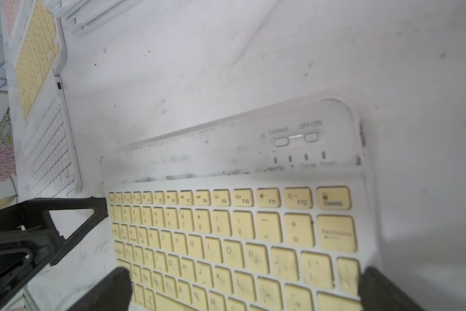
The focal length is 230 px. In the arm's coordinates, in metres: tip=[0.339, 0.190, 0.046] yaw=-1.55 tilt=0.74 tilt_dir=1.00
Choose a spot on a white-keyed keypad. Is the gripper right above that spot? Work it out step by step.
White-keyed keypad: pixel (50, 156)
Where the gripper would land: (280, 253)
Error right in the picture ≈ -0.391 m
Error up in the picture ≈ 0.018 m
Picture right, in the arm's axes = (cos(yaw), sin(yaw)) = (cos(-1.55), sin(-1.55)) = (0.021, -1.000)
Picture up, in the arm's axes = (-sin(yaw), cos(yaw)) = (1.000, 0.021)
Move = error right × picture right + error up × picture up = -0.391 × (0.021, -1.000) + 0.018 × (1.000, 0.021) = (0.010, 0.391) m
Target = tip + move = (0.339, 0.190) + (0.010, 0.391) = (0.349, 0.581) m
Length of the move = √(0.010² + 0.391²) = 0.391 m
Lined up (within 0.02 m)? 0.391 ≥ 0.02, so no
